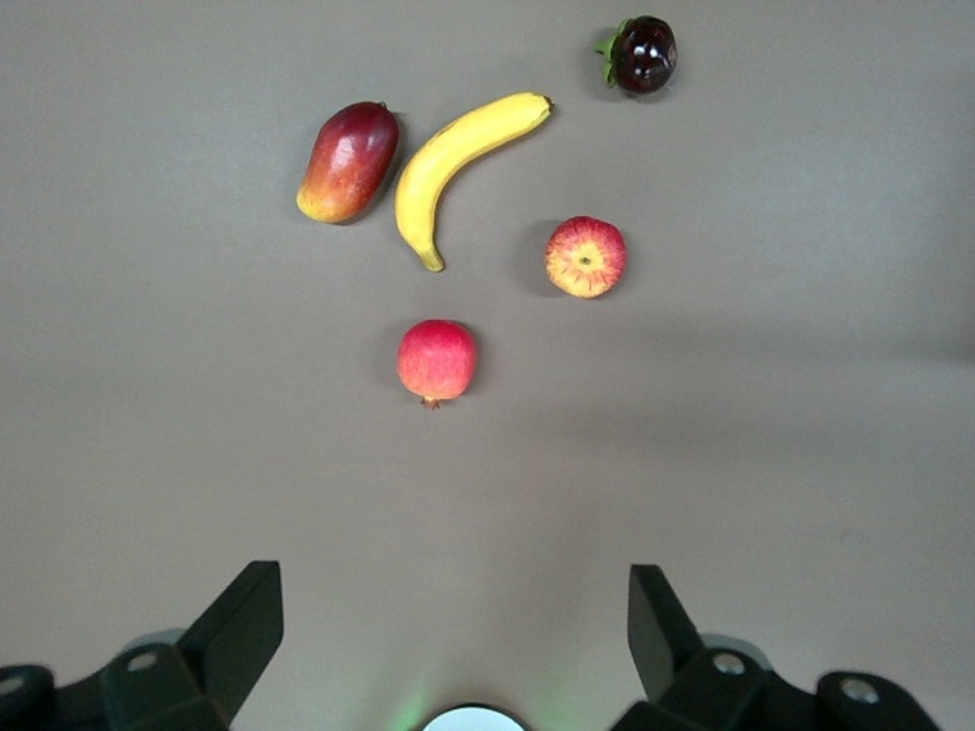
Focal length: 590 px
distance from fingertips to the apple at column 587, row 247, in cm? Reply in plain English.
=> The gap from the gripper tips to the apple at column 587, row 247 is around 41.1 centimeters.
